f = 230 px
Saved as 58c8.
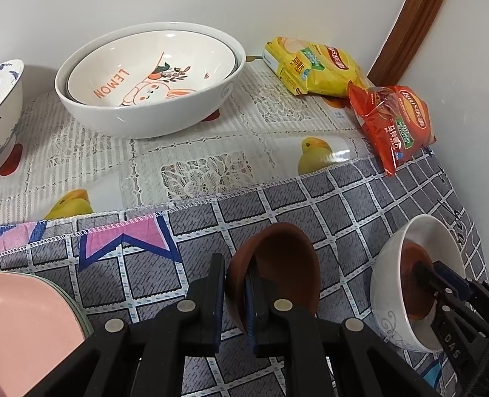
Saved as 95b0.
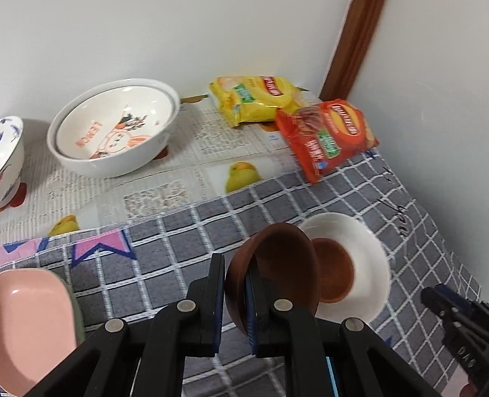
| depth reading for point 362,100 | 0.516m |
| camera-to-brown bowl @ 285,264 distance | 0.136m |
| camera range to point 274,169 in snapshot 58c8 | 0.215m |
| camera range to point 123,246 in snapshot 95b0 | 0.228m |
